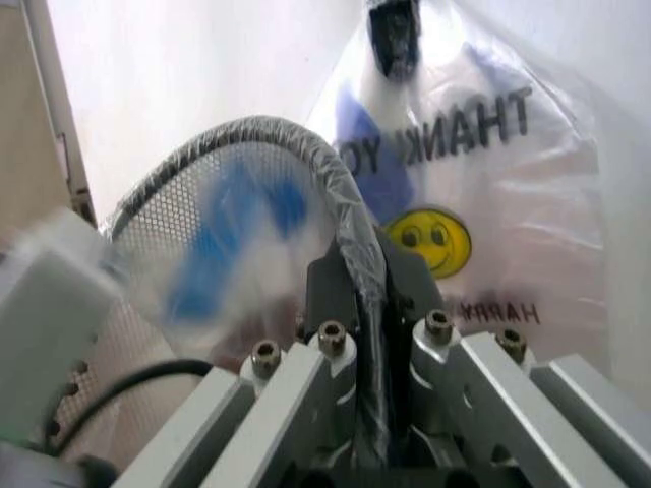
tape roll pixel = Not in view.
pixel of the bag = (234, 219)
